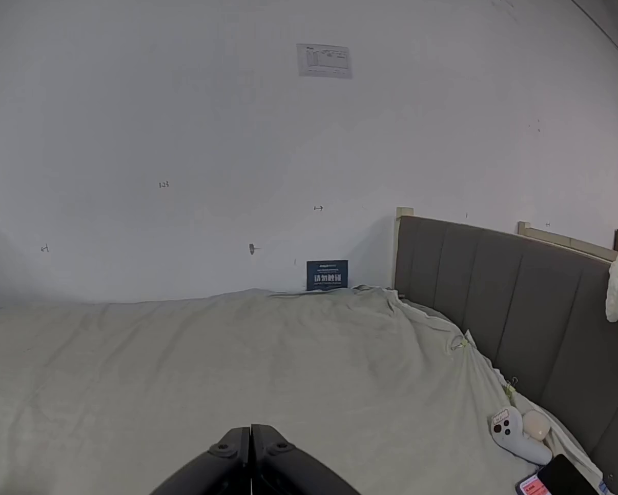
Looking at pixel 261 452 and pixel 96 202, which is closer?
pixel 261 452

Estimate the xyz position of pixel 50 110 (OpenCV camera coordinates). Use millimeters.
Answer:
(-1109, -712, 886)

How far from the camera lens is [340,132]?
116.9 cm

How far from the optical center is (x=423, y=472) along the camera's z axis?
0.318m

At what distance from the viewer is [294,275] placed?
3.992 ft

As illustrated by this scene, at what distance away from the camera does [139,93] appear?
0.979 metres

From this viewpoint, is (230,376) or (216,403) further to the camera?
(230,376)

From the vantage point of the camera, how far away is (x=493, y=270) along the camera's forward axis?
0.616 metres

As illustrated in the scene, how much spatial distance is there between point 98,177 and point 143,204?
25.3 centimetres

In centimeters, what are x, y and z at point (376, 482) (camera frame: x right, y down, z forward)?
(10.9, 31.2, 30.6)

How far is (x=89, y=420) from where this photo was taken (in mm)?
355

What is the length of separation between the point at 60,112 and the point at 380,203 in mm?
1484

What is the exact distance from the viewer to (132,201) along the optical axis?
1.043 meters

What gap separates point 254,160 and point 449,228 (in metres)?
0.746

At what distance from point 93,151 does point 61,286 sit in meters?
0.650

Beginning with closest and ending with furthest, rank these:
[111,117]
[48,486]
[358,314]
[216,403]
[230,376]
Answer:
[48,486] → [216,403] → [230,376] → [358,314] → [111,117]

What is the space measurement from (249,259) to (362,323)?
0.562m

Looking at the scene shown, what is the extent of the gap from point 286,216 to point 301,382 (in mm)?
753

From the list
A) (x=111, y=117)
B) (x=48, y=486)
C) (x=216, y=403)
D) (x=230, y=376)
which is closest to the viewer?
(x=48, y=486)

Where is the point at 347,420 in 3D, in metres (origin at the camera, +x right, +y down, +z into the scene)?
(0.075, 0.285, 0.432)

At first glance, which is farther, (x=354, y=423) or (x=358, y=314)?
(x=358, y=314)

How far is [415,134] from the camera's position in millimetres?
1229

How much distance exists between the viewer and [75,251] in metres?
1.010
